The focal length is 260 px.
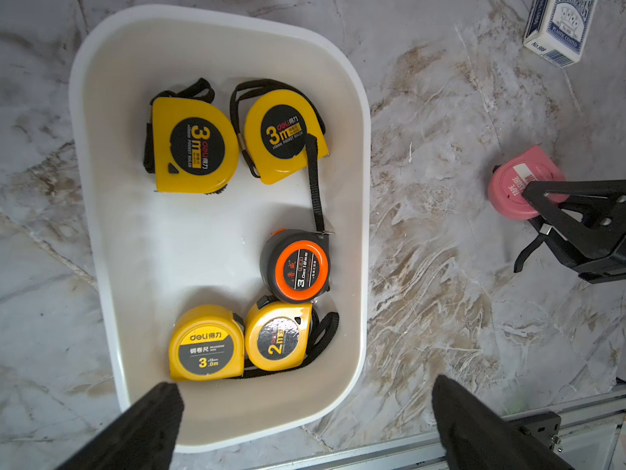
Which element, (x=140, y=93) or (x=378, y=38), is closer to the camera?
(x=140, y=93)

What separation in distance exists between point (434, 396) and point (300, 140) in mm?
169

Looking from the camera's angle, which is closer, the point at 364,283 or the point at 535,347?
the point at 364,283

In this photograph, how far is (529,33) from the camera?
28.7 centimetres

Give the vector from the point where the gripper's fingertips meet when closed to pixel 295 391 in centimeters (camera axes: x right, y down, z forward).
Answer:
(-1.3, 6.9, 12.3)

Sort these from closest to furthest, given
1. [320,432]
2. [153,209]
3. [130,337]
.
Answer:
[130,337], [153,209], [320,432]

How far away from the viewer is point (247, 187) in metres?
0.22

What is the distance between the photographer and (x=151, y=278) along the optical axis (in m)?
0.19

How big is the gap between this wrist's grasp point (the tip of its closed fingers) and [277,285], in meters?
0.11

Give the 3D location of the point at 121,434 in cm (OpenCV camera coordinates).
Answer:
(-4.9, 4.8, 6.5)

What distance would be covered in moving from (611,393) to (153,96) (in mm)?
771

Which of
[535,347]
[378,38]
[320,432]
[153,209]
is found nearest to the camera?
[153,209]

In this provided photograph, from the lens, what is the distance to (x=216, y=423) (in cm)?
18.3

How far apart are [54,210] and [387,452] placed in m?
0.40

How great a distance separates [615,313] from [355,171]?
53.5cm

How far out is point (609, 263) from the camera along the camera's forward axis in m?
0.22

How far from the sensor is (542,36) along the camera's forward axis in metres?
0.28

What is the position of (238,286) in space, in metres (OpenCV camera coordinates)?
(-0.064, 0.042, 0.223)

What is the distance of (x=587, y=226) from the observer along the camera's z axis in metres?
0.25

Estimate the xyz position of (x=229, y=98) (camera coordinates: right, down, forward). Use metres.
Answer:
(-0.064, -0.096, 0.201)

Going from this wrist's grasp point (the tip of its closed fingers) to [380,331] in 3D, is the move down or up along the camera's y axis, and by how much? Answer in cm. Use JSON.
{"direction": "down", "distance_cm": 4.4}

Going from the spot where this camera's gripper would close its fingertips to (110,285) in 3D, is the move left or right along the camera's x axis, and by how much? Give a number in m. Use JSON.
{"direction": "left", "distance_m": 0.107}

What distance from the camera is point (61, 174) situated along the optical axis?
0.18m

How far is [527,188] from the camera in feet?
0.86

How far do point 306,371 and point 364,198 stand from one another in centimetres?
15.1

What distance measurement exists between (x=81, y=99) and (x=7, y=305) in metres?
0.15

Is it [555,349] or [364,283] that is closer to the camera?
[364,283]
